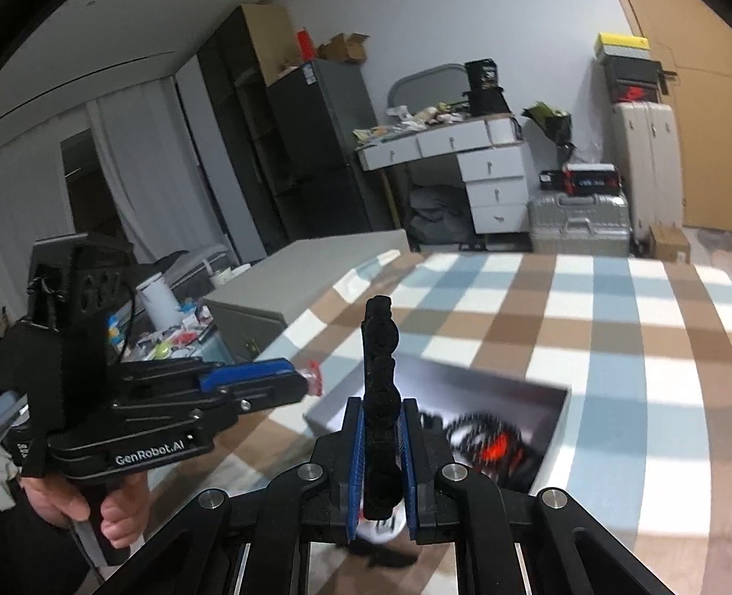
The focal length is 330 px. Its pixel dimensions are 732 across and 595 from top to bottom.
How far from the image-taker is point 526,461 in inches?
6.48

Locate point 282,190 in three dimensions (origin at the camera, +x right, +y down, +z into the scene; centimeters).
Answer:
(-68.4, -88.0, 252.6)

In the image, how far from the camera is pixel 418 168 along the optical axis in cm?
216.8

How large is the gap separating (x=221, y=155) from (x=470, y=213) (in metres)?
2.29

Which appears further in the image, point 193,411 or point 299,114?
point 299,114

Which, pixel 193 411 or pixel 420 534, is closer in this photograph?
pixel 420 534

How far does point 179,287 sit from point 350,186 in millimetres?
1206

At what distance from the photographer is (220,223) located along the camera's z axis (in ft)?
10.19

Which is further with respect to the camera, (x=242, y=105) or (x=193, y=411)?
(x=242, y=105)

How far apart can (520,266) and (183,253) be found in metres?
2.26

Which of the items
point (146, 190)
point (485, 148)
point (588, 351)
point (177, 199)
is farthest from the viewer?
point (177, 199)

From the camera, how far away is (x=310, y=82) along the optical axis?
174.4cm

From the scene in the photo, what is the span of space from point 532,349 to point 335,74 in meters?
2.18

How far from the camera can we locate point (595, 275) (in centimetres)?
40.4

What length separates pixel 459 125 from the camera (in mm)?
1462

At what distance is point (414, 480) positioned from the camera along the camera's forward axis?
74mm

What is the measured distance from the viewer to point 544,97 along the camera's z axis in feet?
4.80

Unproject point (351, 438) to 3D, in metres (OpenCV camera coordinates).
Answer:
(-0.005, 0.042, 0.091)

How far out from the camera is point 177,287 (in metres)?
1.49

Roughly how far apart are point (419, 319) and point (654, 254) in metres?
1.25

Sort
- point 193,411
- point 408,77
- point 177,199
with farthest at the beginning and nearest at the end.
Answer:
1. point 177,199
2. point 408,77
3. point 193,411

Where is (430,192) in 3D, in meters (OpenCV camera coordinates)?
(0.408, -0.679, 2.005)

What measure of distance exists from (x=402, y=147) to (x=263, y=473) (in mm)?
1791
